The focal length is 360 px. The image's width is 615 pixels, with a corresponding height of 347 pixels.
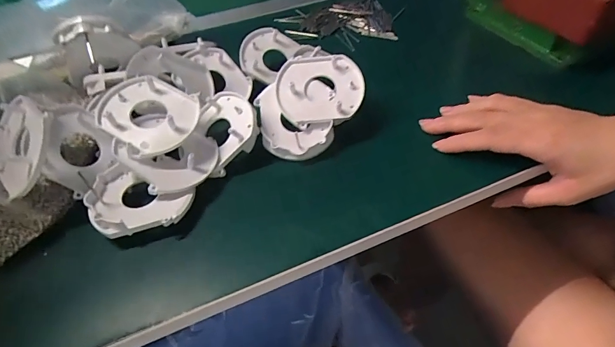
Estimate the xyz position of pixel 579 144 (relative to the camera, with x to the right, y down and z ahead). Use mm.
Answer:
(184, -20, 243)

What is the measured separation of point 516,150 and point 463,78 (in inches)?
10.33

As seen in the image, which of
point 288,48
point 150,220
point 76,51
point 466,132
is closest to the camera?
point 150,220

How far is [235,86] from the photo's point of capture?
336 millimetres

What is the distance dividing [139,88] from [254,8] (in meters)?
0.274

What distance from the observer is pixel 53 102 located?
0.314 metres

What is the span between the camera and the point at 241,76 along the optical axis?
34.1cm

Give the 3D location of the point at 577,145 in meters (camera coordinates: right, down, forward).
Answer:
(0.183, -0.019, 0.243)

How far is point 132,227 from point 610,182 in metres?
0.323

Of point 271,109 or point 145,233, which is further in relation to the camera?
point 271,109

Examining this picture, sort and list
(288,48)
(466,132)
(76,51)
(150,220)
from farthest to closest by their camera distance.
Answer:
(288,48)
(76,51)
(466,132)
(150,220)

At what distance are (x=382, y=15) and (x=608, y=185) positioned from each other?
30.9cm

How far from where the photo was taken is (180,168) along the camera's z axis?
26.0 cm

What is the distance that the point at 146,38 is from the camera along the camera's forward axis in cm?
43.0

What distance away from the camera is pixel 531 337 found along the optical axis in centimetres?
35.8

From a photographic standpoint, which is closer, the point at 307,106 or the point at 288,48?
the point at 307,106

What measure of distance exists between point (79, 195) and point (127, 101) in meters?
0.077

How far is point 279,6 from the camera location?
19.00 inches

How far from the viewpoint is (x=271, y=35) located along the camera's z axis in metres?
0.358

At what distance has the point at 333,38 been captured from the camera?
41.2 centimetres

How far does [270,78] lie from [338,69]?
0.255 ft

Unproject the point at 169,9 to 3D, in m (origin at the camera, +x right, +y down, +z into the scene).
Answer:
(-0.164, -0.195, 0.427)

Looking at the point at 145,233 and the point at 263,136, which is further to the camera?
the point at 263,136
